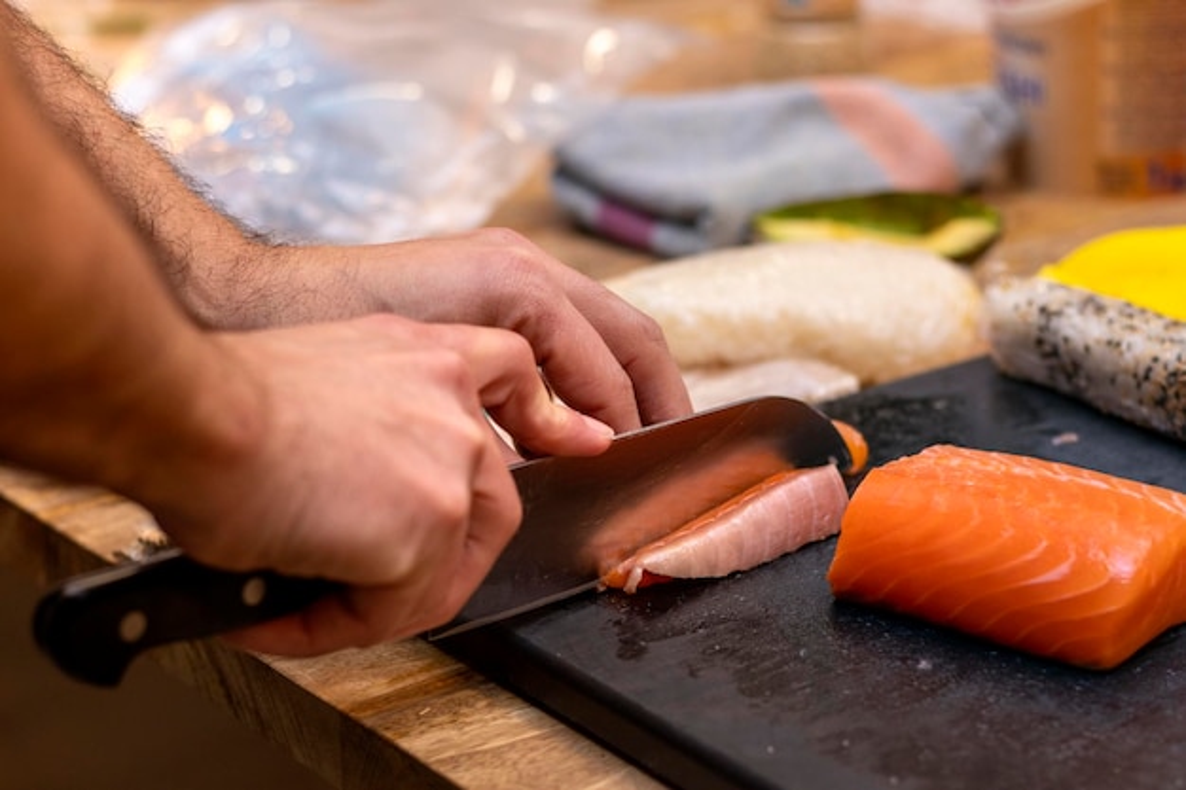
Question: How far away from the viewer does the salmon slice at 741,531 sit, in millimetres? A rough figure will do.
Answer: Roughly 824 mm from the viewpoint.

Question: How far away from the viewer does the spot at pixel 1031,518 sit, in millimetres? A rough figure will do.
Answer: Roughly 786 mm from the viewpoint.

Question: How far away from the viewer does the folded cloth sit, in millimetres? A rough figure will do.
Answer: Roughly 1287 mm from the viewpoint.

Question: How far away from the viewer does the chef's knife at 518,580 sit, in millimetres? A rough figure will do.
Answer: Roughly 801 mm from the viewpoint.

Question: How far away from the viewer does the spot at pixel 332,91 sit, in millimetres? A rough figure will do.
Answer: Roughly 1424 mm from the viewpoint.

